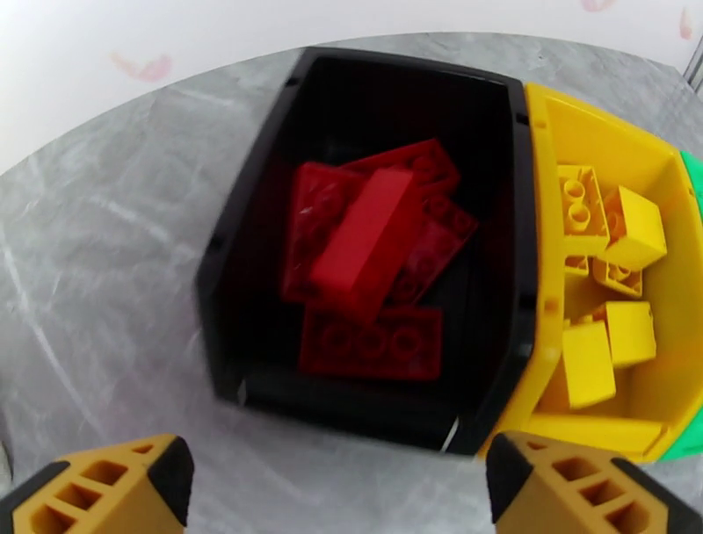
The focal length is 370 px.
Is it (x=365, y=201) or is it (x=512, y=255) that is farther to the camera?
(x=365, y=201)

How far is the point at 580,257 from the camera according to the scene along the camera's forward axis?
0.558 feet

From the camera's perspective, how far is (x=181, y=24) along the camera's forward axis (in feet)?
0.778

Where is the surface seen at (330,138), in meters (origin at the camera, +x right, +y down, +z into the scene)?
(-0.006, -0.088, 0.227)

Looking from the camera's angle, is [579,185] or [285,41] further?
[285,41]

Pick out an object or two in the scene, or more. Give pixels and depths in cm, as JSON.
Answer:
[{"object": "black bin", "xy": [386, 97], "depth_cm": 18.4}]

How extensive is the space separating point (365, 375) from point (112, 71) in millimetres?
342

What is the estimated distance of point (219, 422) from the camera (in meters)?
0.180

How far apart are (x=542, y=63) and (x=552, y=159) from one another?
0.778 feet

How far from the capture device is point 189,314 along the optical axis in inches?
8.02

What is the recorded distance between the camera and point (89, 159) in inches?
10.47

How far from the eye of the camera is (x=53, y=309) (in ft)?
0.697

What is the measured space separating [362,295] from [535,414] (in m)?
0.090

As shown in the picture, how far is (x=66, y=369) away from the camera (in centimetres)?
19.5

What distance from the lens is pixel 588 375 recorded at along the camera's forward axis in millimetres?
140

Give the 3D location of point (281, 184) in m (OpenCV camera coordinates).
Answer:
(-0.027, -0.041, 0.165)

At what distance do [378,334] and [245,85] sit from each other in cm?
23.8

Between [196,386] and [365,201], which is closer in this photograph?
[365,201]
